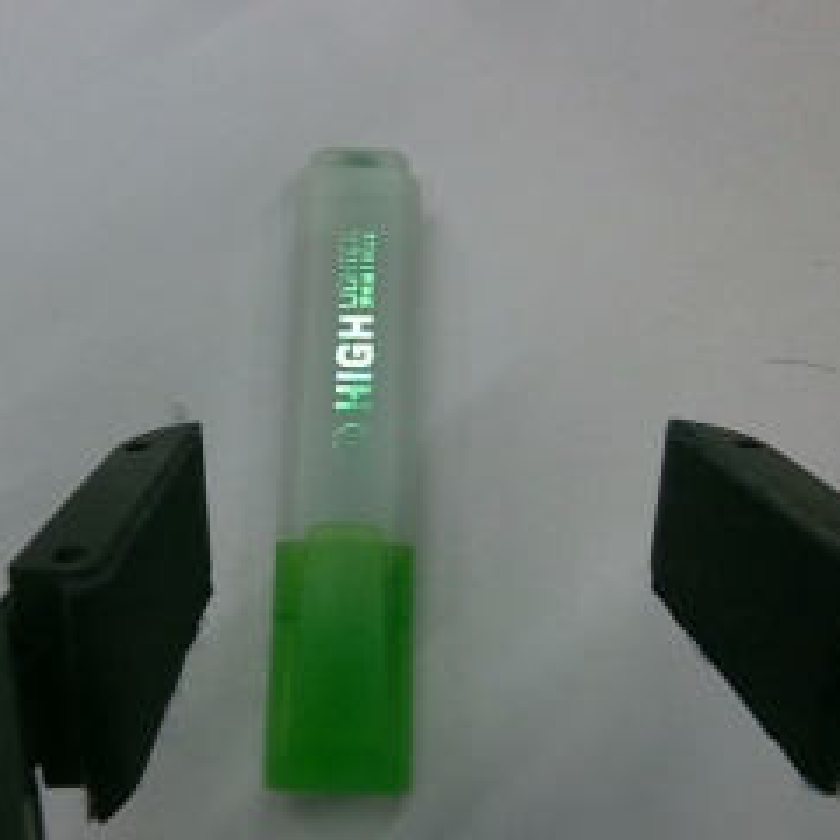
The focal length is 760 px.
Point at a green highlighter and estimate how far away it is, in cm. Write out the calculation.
Position in the image: (355, 460)
Endpoints: (337, 793), (355, 153)
Apparent size = √((355 − 337)² + (793 − 153)²) = 640 px
Real size ≈ 11.8 cm
Distance = focal length × real size ÷ apparent size = 760 × 11.8 ÷ 640 = 14.0 cm
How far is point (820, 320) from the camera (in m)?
0.159
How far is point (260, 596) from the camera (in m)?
0.138
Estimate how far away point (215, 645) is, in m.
0.135
